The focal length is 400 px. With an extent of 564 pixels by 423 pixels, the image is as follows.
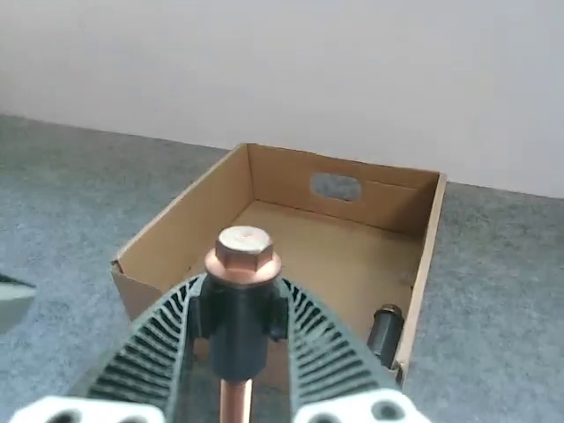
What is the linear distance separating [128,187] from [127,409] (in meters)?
0.419

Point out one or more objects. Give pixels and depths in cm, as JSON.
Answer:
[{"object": "black sleeve", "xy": [238, 335], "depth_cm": 11.3}, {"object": "copper bolt", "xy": [243, 251], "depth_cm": 10.6}]

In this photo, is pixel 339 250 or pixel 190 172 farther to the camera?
pixel 190 172

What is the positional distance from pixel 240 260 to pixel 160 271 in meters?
0.208

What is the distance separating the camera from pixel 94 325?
299mm

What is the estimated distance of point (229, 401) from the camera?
12.8 cm

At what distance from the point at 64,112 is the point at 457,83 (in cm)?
53.4

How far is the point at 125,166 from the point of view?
506 mm

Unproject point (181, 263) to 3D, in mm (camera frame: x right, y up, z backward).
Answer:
(-75, -47, -320)

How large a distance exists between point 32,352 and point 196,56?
0.339 metres

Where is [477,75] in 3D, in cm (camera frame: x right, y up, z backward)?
(18.3, 11.7, -36.4)

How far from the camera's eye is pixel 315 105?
1.446 feet

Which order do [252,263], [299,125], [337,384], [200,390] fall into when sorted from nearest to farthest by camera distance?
1. [337,384]
2. [252,263]
3. [200,390]
4. [299,125]

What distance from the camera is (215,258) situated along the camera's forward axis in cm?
11.2

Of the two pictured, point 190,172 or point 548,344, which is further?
point 190,172

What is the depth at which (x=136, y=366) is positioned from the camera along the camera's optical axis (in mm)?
85

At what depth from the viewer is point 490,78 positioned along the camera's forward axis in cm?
36.1

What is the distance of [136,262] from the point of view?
269 millimetres
